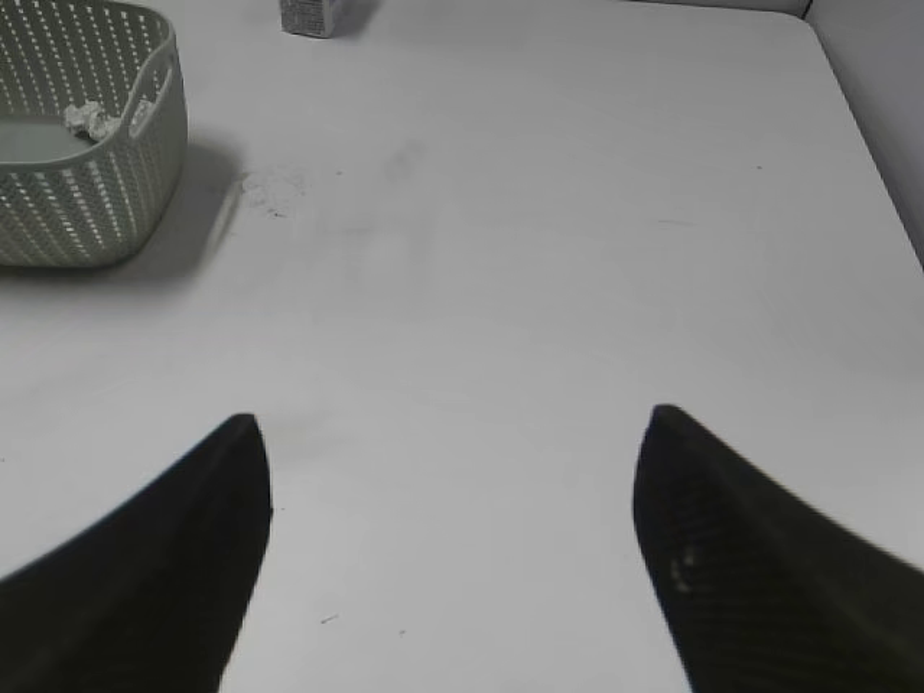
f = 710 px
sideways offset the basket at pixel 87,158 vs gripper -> Left 165 mm.
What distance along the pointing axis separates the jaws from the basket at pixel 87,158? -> 234 mm.
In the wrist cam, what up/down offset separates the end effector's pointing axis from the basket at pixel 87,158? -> Up 6 mm.
